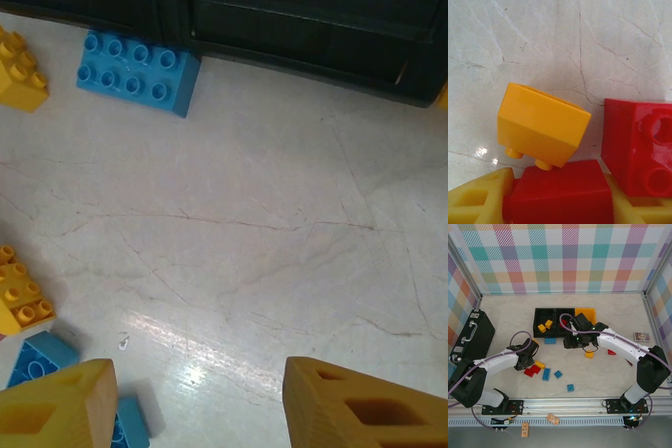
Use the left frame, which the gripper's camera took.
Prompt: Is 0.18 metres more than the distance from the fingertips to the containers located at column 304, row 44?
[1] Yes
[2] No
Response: 1

